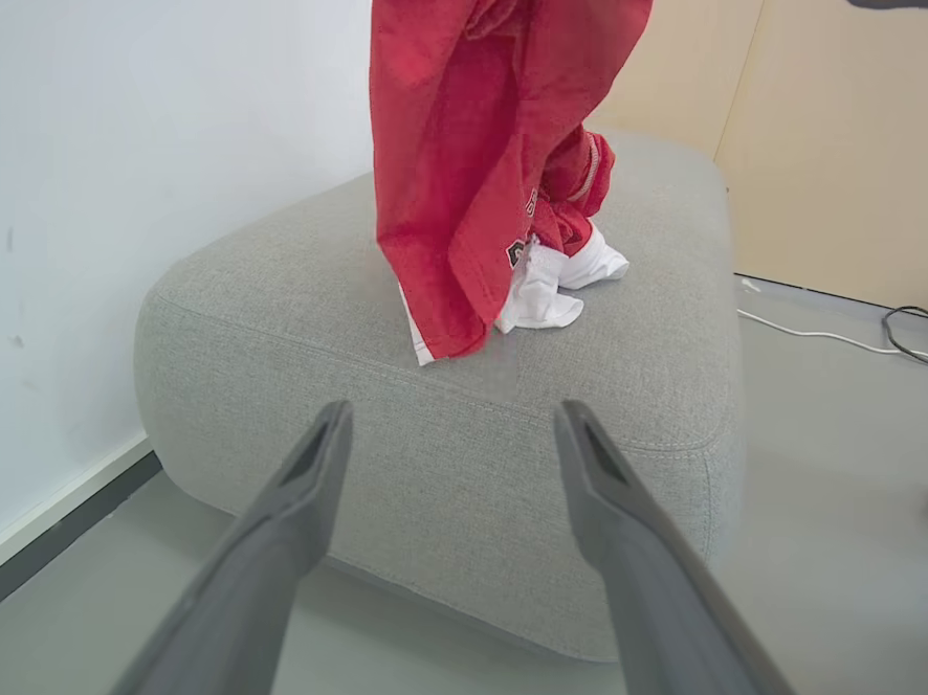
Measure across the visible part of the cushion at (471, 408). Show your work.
True size ≈ 53.8 cm
Endpoints: (148, 437), (740, 385)
Apparent size = √((740 − 148)² + (437 − 385)²) = 594 px
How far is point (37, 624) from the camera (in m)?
0.51
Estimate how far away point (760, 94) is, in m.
1.10
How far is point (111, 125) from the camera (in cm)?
49.4
